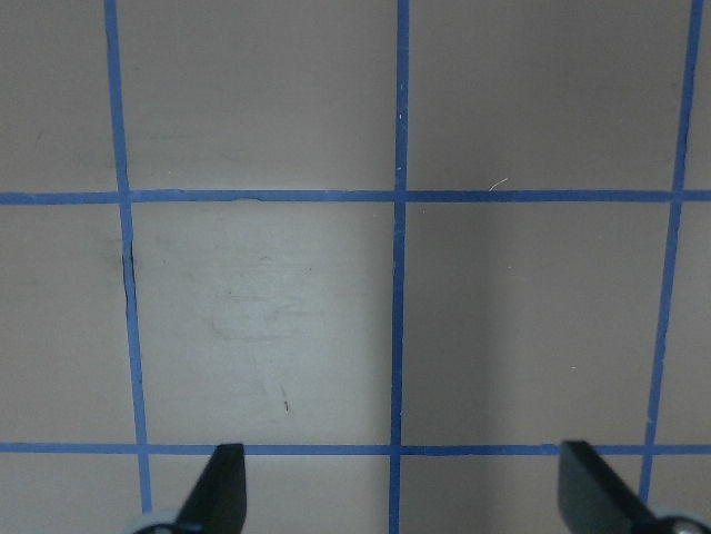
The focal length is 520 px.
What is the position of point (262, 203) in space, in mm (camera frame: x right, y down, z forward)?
(-84, -58, 452)

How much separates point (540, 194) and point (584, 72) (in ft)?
0.347

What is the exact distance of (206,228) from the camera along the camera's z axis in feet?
1.495

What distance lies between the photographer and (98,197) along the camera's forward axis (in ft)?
1.480

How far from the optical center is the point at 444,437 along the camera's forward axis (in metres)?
0.489

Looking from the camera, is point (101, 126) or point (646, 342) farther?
point (646, 342)

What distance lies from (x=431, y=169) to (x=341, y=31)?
0.447 feet

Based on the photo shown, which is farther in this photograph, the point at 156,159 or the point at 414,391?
the point at 414,391

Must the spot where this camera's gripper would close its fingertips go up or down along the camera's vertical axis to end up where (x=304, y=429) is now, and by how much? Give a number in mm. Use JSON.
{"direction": "down", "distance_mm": 95}

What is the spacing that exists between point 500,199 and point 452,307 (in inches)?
4.12

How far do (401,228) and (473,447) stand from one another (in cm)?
22.1

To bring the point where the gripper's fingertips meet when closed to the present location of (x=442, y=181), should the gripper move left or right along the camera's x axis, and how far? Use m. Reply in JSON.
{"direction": "right", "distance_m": 0.061}

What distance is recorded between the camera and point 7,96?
0.436 meters

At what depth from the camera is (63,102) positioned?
1.436 ft

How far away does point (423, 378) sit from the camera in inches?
18.87

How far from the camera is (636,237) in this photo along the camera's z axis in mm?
456

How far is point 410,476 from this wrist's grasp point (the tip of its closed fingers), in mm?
366

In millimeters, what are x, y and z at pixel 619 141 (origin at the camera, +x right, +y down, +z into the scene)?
(224, -109, 442)

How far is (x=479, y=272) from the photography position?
1.516 ft

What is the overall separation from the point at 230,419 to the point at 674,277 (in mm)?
427

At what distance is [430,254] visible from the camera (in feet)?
1.508

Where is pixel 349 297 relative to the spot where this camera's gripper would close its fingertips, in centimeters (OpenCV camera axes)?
(-2.1, -3.2, 30.6)

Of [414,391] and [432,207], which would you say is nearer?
[432,207]

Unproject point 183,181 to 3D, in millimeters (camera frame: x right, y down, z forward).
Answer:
(-152, -76, 449)

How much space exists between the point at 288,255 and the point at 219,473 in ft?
1.116
